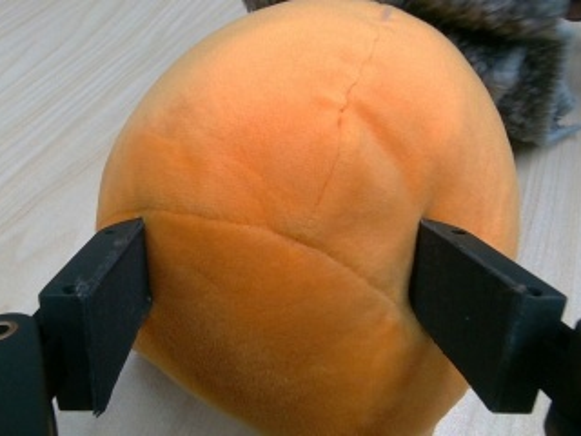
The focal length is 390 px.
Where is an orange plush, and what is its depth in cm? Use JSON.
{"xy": [315, 135], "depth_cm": 8.0}
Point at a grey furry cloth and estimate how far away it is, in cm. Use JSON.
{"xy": [509, 33], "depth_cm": 15.3}
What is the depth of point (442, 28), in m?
0.16
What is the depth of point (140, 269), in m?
0.09
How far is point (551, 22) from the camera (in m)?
0.15
